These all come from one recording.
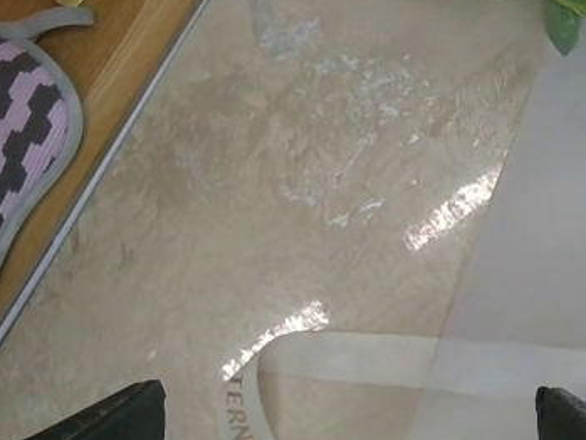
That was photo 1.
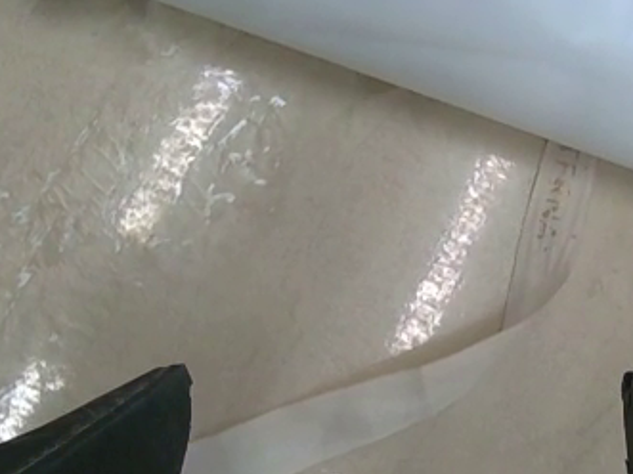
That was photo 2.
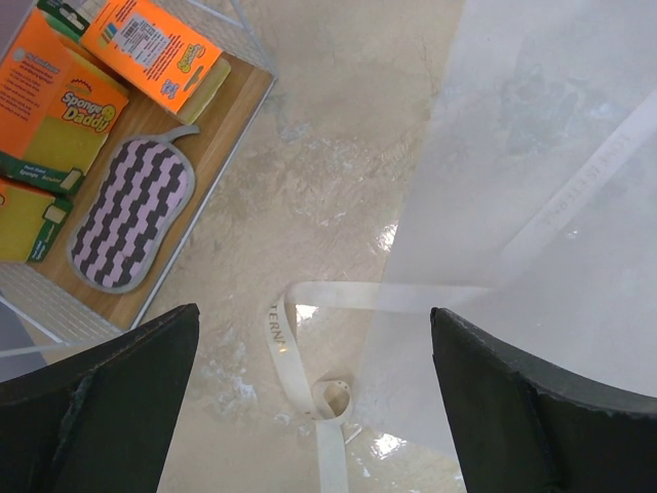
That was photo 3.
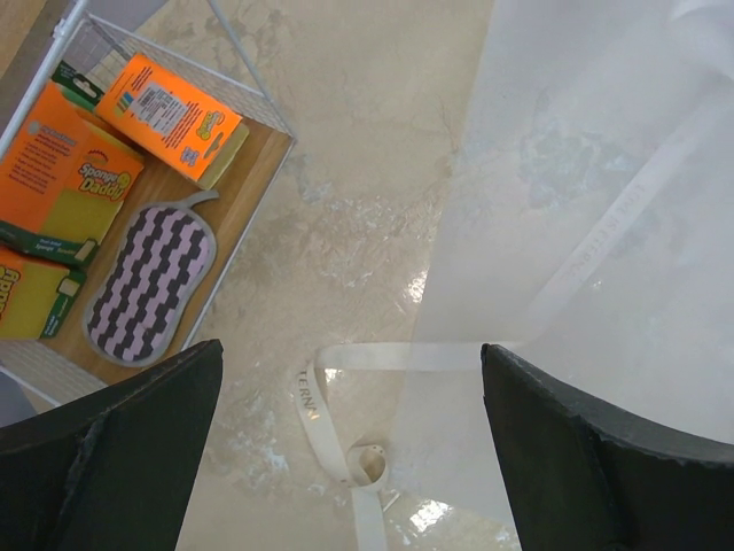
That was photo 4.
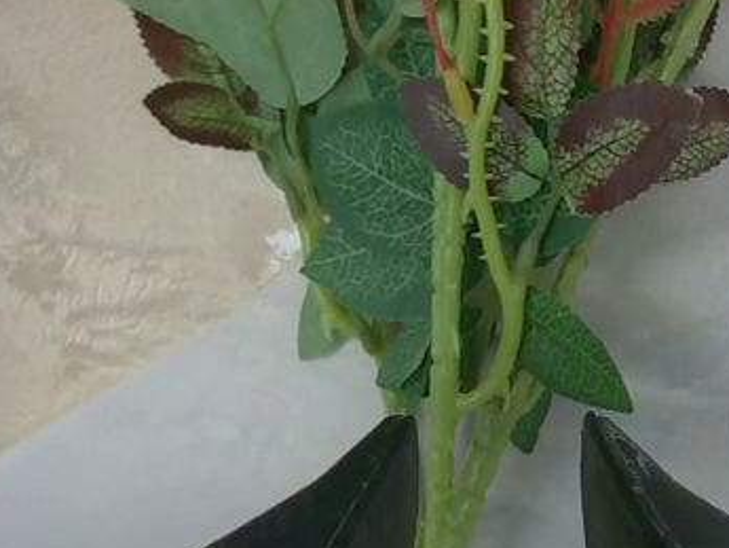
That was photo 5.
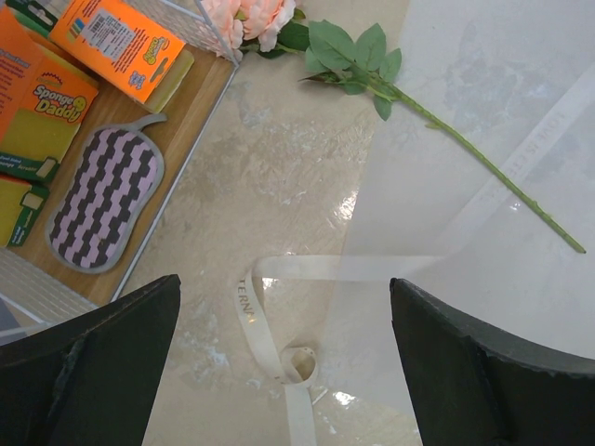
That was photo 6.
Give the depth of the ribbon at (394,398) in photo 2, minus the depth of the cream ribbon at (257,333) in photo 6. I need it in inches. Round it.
-3

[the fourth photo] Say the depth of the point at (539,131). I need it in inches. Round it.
17

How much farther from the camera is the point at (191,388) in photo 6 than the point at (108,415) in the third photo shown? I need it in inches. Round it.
11

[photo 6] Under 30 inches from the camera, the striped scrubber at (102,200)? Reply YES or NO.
YES

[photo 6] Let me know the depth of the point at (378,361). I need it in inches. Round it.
14

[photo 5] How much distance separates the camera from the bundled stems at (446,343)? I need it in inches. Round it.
7

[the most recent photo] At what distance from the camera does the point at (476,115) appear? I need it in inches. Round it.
14

